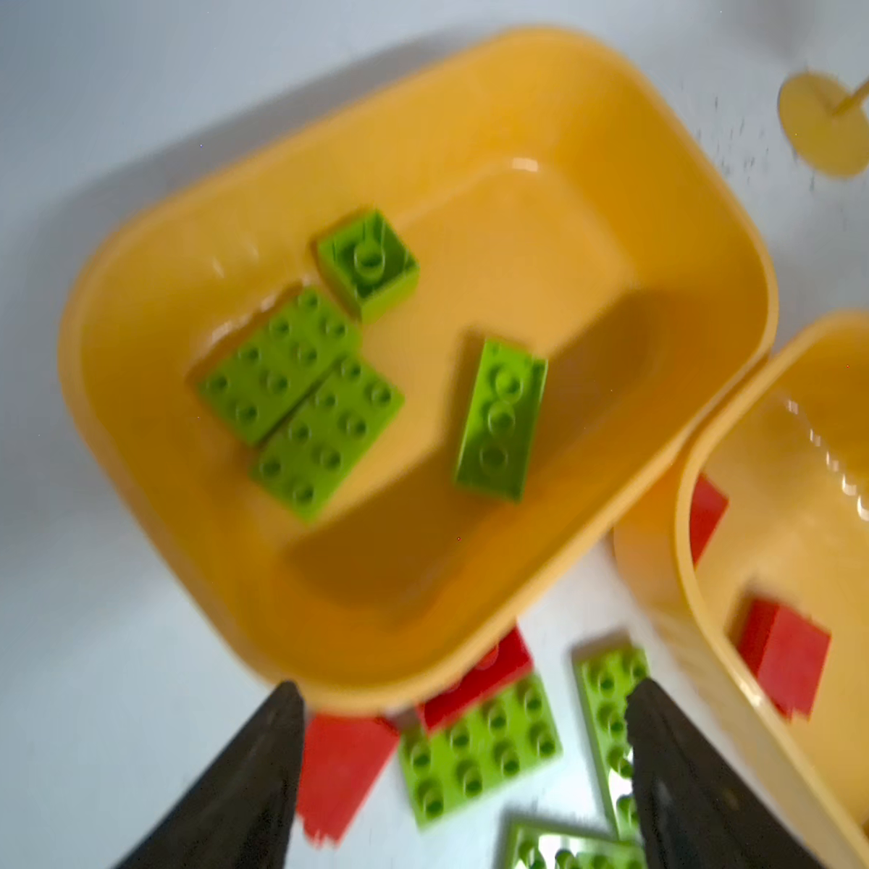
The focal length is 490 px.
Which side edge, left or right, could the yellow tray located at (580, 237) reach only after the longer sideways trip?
left

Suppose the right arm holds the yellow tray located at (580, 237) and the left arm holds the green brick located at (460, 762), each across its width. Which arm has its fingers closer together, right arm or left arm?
left arm

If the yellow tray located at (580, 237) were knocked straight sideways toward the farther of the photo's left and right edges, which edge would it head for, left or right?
left

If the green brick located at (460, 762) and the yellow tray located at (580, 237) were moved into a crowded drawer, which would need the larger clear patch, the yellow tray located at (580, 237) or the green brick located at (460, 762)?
the yellow tray

